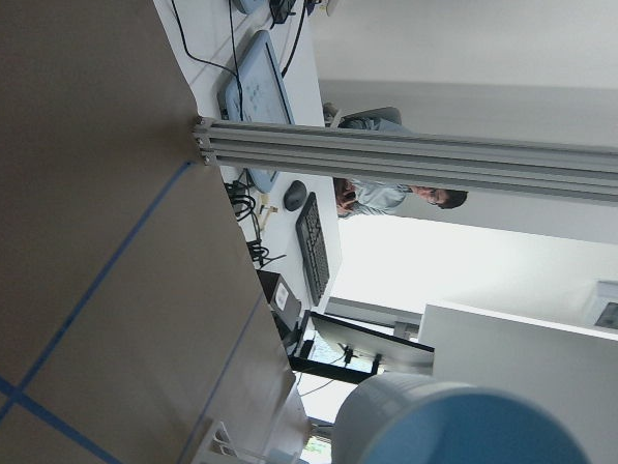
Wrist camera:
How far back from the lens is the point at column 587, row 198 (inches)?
around 21.1 in

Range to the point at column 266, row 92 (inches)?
around 40.4 in

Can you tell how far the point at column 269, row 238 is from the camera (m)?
around 1.239 m

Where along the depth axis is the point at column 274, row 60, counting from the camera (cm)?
around 103.8 cm

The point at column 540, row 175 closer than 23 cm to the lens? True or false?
false

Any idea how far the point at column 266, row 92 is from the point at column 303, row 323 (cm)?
around 71.7 cm

